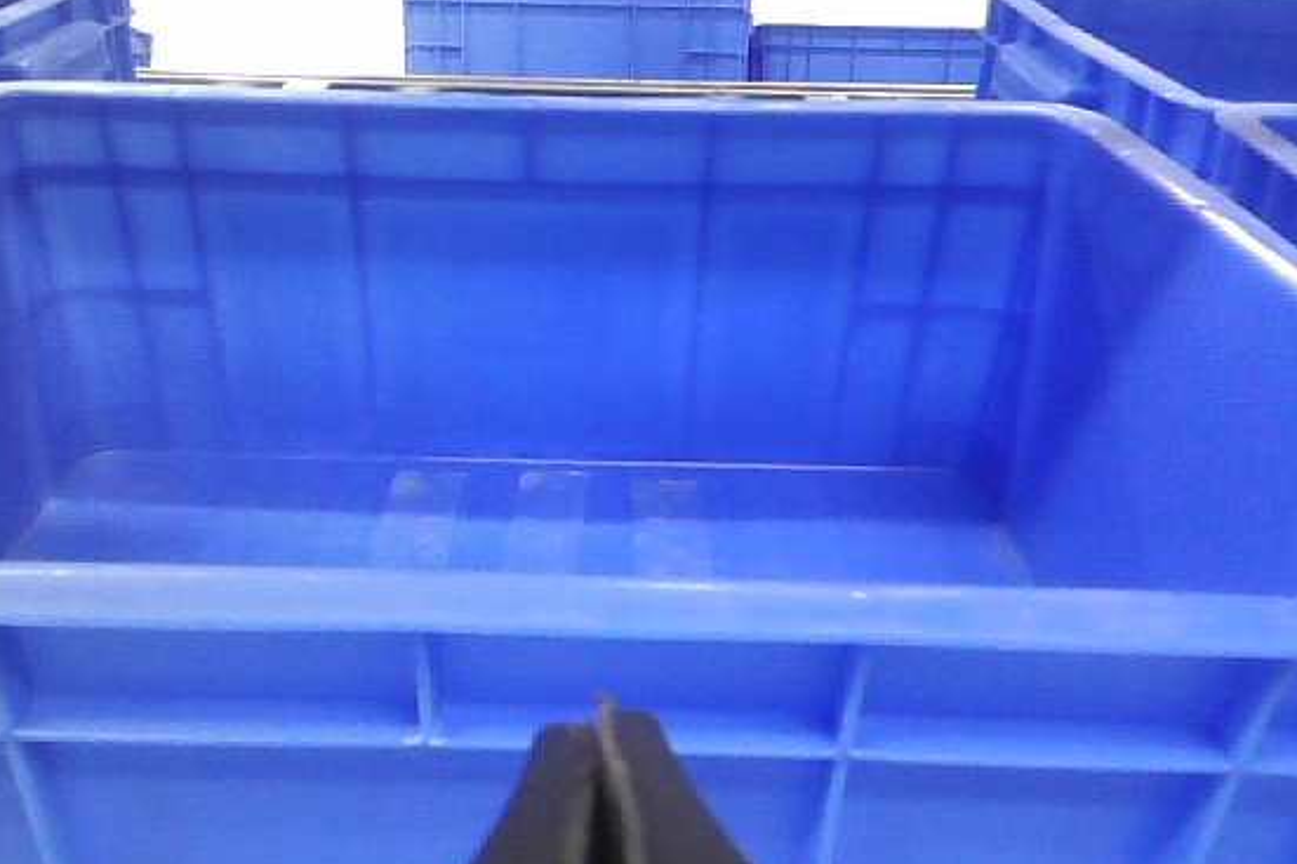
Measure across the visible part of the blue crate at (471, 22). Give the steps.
Physical size ≈ 41.8 cm
Edges: (405, 23), (748, 31)
Apparent size = √((748 - 405)² + (31 - 23)²) = 343 px
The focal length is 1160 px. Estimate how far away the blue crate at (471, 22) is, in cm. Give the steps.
Depth = focal length · physical size / apparent size = 1160 · 41.8 / 343 = 141.4 cm
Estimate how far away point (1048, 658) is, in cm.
17.9
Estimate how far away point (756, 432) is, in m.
0.51
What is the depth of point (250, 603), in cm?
17.4
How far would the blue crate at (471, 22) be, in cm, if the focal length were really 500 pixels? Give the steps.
Depth = focal length · physical size / apparent size = 500 · 41.8 / 343 = 60.9 cm
